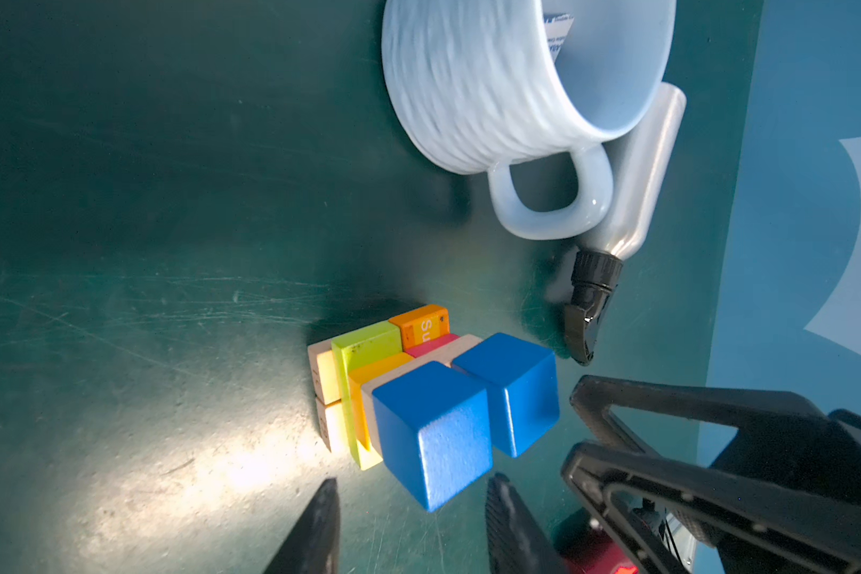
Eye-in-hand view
> on the wrist cam picture how far up or down is the white mug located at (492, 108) from where the fingers aim
Use cm. Roughly is fine. Digits only. Positive means up.
+8
> Robot self-check: advance 6.1 cm in gripper direction; still short of the blue cube located at (428, 406)? Answer yes or no.
No.
> Which side would I find the white mug on relative to my fingers, left or right?
right
> In gripper-forward terms, how far away is the white mug from the tips, in cm? Roughly is fine. Digits only.
9
